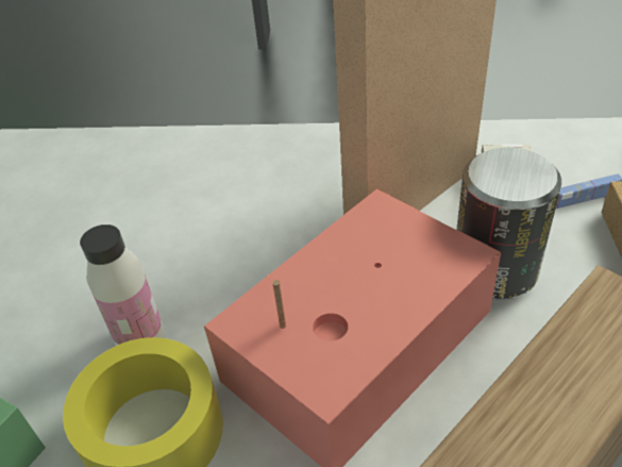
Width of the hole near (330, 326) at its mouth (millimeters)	25 mm
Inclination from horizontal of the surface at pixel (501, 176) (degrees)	0 deg
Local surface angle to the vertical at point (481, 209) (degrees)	0 deg
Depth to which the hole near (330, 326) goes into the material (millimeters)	10 mm
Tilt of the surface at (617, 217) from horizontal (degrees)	90 deg
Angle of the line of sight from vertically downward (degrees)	47 deg
